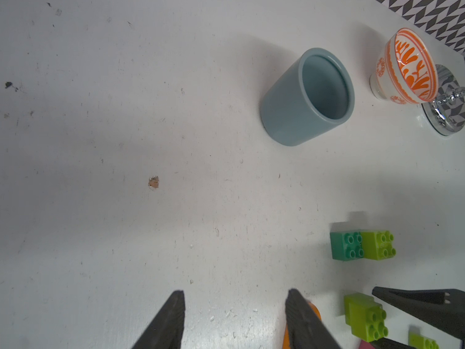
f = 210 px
Quick check: is the grey-blue round cup within 9cm of the fingertips on the gripper, as the crow flies? True or false? -> False
On screen, must the grey-blue round cup move down or up to reach the lime green brick seen at (365,313)? -> Down
How should the gripper move sideways to get away from the lime green brick seen at (365,313): to the left or to the right? -> Left
